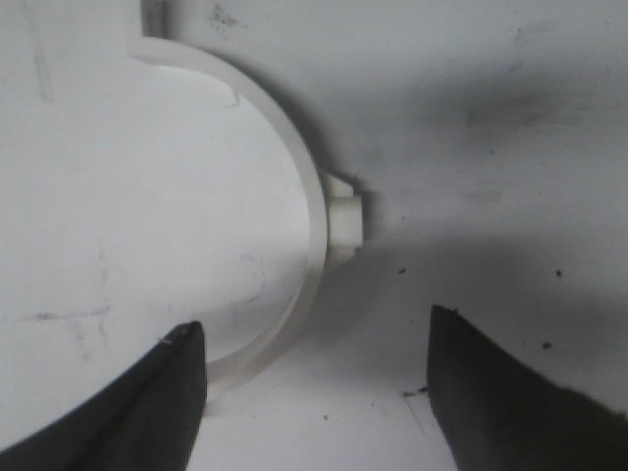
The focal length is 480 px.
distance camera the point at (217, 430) 19.3 centimetres.
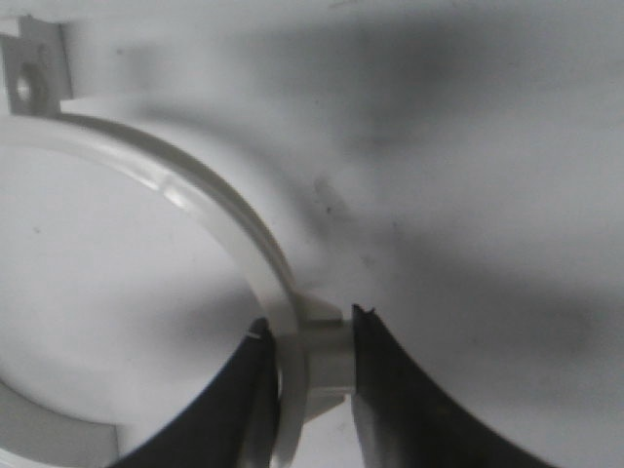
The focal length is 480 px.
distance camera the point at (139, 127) 14.9 centimetres.
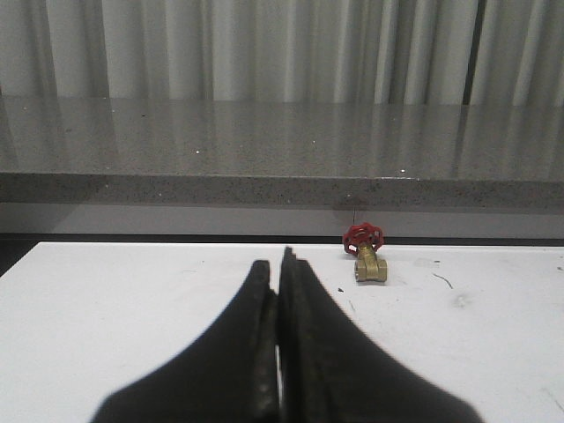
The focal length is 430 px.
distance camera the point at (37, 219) 57.6 centimetres.
